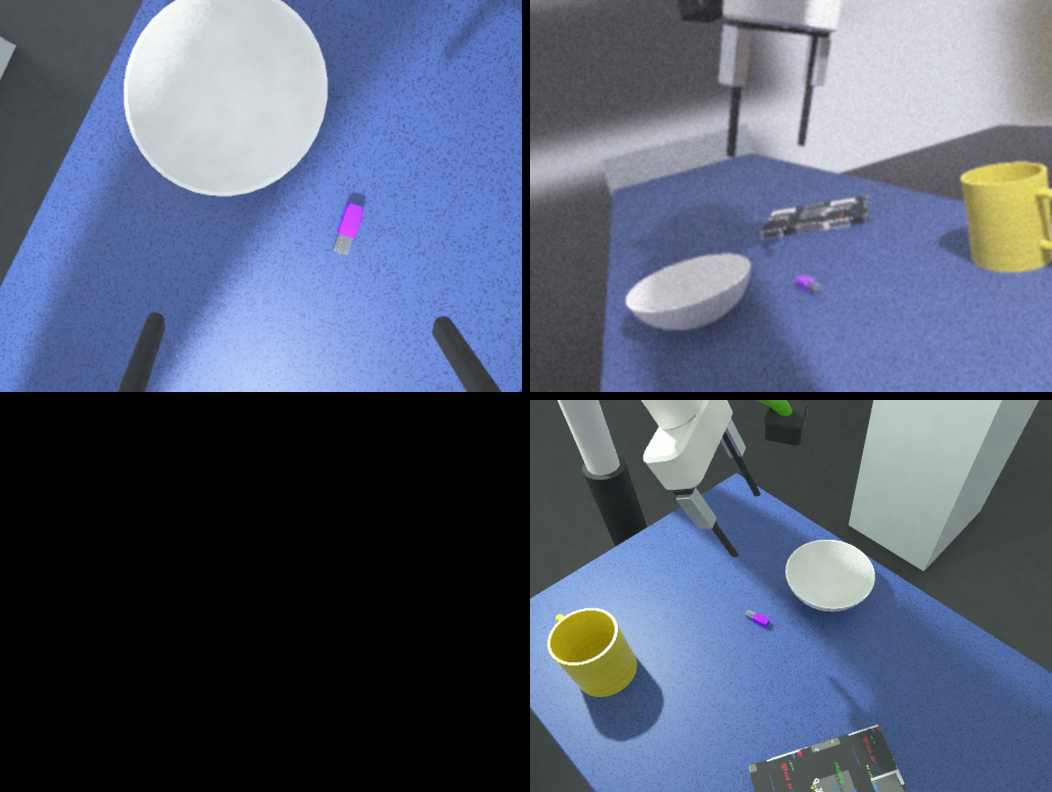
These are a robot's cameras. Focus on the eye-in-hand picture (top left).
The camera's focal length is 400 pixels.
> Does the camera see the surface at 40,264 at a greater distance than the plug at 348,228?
yes
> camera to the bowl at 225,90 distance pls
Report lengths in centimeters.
33.1
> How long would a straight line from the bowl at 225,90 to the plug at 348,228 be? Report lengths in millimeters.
151
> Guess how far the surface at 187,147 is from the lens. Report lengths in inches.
12.9
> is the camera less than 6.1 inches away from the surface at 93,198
no
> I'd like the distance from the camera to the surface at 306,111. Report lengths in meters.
0.303
